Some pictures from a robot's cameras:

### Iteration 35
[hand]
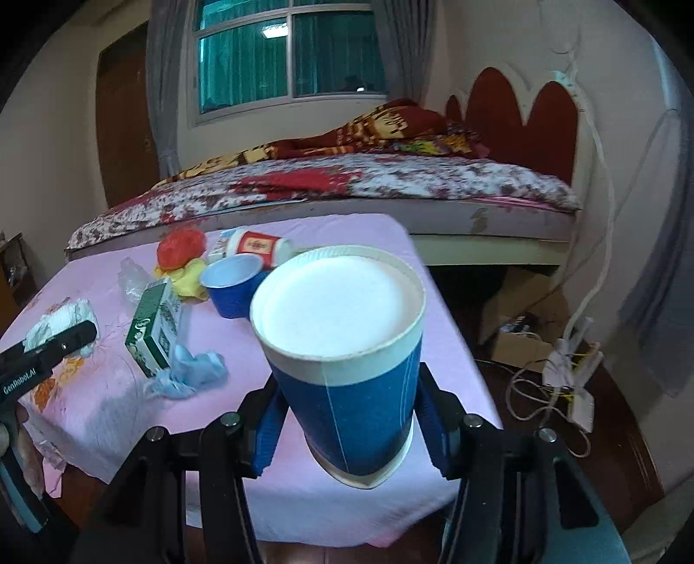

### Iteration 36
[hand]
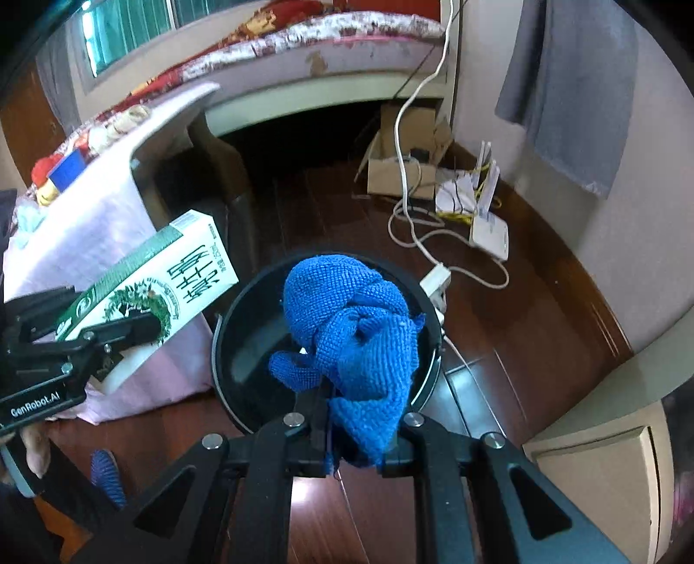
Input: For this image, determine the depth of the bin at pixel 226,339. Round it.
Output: 28 centimetres
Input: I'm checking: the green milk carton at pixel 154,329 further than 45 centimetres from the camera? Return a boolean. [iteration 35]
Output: false
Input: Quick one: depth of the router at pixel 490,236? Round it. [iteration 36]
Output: 59 centimetres
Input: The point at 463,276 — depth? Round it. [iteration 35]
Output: 105 centimetres
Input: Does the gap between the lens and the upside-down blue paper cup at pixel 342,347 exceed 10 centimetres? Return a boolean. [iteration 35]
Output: false
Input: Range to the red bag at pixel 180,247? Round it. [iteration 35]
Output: 31 centimetres
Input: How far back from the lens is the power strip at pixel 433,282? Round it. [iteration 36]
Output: 49 centimetres
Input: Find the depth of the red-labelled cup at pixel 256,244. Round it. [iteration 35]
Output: 34 centimetres
